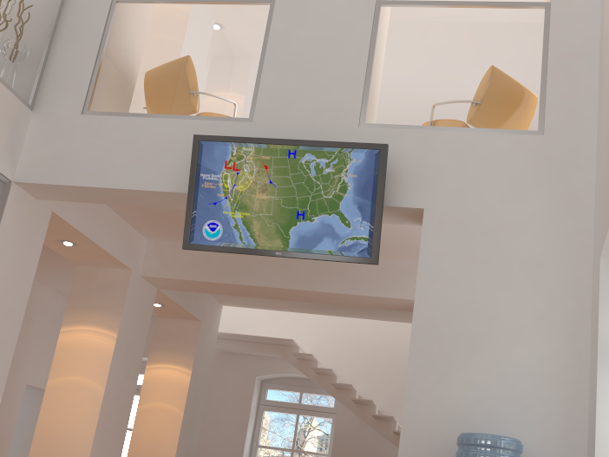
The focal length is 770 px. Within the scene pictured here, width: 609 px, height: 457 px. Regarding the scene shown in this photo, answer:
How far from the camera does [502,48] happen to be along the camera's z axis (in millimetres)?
5596

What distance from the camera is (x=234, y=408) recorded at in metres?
11.6

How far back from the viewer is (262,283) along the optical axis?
7.93 meters

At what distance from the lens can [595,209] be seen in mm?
4965

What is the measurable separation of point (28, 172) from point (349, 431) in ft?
22.0

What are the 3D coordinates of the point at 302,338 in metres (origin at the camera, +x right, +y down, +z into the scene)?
(-0.03, 1.68, 11.73)

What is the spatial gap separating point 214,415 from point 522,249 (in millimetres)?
7625

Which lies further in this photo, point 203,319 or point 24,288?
point 203,319

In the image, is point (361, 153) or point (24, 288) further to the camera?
point (24, 288)

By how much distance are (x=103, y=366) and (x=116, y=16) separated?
11.2ft

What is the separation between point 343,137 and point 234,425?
704 cm

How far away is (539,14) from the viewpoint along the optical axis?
563cm

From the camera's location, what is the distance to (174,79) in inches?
239

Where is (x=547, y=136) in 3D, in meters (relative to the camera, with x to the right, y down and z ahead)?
(1.68, -0.64, 5.26)

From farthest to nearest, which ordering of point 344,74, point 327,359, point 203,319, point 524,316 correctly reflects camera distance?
point 327,359 → point 203,319 → point 344,74 → point 524,316

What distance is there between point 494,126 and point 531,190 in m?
0.56

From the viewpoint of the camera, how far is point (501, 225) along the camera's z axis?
510cm

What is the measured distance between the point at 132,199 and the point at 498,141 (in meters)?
2.77

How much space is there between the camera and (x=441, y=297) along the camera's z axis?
5013 mm

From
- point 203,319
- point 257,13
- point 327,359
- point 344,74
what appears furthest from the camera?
point 327,359

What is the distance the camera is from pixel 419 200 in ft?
17.3

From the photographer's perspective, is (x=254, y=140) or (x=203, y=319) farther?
(x=203, y=319)

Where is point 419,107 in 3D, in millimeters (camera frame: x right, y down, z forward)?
(833, -873, 5559)
